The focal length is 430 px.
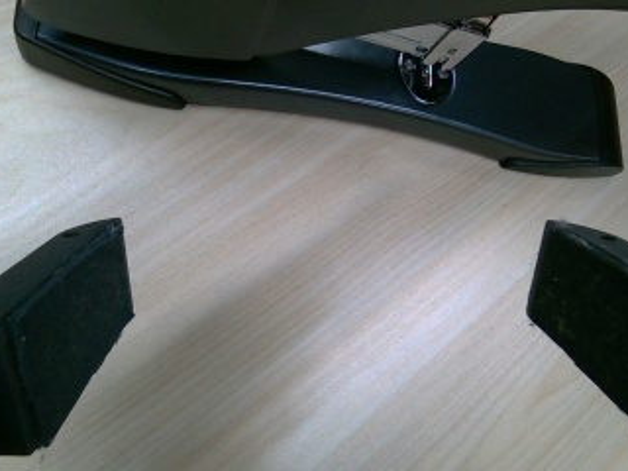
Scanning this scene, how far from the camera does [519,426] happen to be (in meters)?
0.16

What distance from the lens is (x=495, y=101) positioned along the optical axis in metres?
0.17

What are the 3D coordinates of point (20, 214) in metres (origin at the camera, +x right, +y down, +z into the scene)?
(-0.088, -0.006, 0.124)

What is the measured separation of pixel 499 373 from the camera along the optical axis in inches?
6.36

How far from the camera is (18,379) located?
59mm

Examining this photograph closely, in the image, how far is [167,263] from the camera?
0.439 ft

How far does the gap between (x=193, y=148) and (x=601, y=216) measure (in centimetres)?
17.8

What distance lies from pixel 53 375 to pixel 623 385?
0.09 metres

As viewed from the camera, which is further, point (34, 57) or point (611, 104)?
point (611, 104)

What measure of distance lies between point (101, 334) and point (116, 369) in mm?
49

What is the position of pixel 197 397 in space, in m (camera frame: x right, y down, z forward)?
(-0.036, 0.049, 0.129)

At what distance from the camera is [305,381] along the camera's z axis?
0.14 m

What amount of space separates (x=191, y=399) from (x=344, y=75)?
4.68 inches

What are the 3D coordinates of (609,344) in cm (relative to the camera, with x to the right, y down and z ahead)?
(4.9, 1.8, 7.1)

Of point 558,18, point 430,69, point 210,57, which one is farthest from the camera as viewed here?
point 558,18

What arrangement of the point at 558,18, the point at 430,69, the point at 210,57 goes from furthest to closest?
the point at 558,18 → the point at 430,69 → the point at 210,57

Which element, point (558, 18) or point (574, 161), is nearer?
point (574, 161)

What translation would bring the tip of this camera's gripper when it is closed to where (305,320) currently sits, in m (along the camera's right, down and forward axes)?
(-0.009, 0.027, 0.032)

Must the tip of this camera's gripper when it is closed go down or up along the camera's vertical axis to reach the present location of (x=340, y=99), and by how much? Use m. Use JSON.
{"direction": "up", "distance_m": 0.050}

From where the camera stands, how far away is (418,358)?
153mm

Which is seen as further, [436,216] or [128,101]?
[436,216]

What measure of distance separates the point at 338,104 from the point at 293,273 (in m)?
0.06

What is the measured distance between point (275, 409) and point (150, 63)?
0.382 ft

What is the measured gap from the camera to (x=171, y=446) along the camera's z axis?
124 millimetres

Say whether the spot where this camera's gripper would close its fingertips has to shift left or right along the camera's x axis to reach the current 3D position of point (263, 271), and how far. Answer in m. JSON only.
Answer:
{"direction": "left", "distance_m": 0.023}

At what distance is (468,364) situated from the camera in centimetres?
15.8

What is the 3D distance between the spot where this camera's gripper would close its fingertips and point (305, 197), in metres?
0.04
